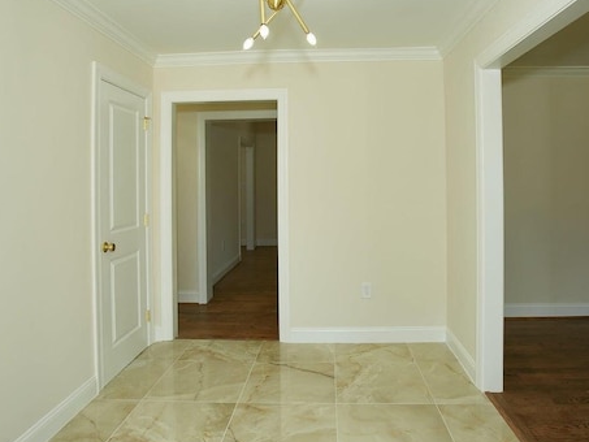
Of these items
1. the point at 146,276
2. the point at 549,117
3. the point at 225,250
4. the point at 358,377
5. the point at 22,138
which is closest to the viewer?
the point at 22,138

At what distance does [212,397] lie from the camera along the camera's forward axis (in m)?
2.58

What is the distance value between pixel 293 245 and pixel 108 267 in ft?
4.61

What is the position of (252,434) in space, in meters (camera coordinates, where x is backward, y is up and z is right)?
(-2.17, -1.11, -0.22)

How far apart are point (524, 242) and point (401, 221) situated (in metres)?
1.66

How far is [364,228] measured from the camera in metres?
3.46

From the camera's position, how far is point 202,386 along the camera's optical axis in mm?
2730

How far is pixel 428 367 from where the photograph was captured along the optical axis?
9.85 ft

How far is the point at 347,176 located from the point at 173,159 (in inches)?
57.1

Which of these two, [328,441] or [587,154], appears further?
[587,154]

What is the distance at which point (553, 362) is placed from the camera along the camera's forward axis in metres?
3.12

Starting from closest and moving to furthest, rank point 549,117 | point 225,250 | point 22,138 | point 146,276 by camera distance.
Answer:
point 22,138, point 146,276, point 549,117, point 225,250

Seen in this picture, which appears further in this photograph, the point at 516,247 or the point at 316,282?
the point at 516,247

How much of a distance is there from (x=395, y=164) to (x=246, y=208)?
5.93 metres

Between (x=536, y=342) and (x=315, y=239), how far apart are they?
6.65 feet

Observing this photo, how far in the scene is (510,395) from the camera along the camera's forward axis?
2605 millimetres

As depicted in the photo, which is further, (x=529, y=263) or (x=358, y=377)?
(x=529, y=263)

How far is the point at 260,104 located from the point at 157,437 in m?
2.94

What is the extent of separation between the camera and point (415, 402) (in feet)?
8.24

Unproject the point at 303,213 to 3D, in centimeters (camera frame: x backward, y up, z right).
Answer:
(-346, 6, 7)

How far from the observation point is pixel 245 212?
905 cm

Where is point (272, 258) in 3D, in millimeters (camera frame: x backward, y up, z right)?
(-8104, -713, -429)

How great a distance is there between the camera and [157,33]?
9.64 feet
